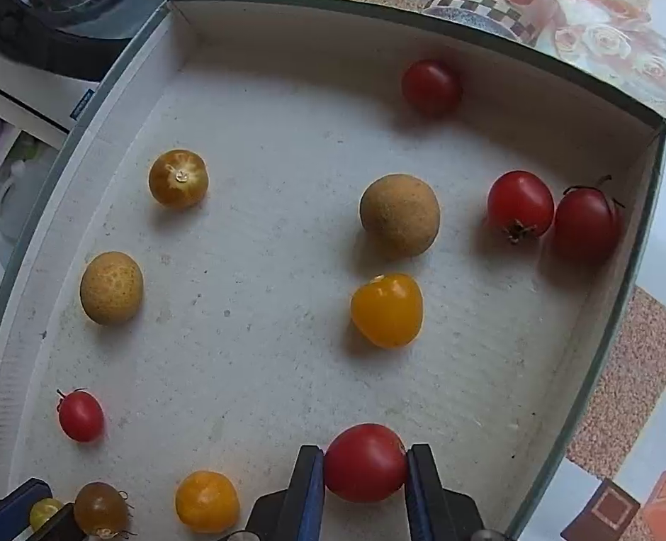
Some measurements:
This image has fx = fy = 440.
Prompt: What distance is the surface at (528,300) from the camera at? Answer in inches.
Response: Maybe 5.1 in.

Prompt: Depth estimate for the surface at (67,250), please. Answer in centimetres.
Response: Approximately 18.0 cm.

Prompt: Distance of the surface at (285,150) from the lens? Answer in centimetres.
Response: Looks like 16.3 cm.

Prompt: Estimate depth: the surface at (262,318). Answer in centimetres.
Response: Depth: 14.8 cm.

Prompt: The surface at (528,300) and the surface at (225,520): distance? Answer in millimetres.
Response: The distance is about 122 mm.

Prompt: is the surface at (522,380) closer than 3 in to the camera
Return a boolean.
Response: false

